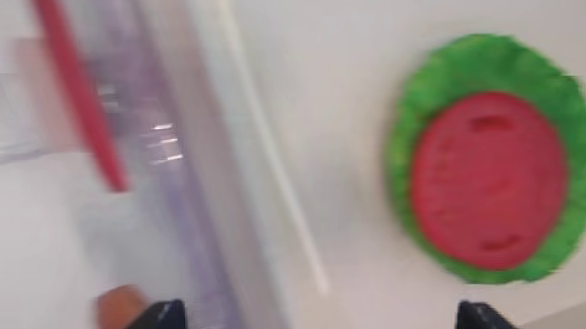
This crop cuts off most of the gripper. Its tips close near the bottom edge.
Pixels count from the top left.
lateral move to align with the red tomato slice ... 83 mm right
the red tomato slice forward offset from the jaw tips along the gripper's axis ... 172 mm
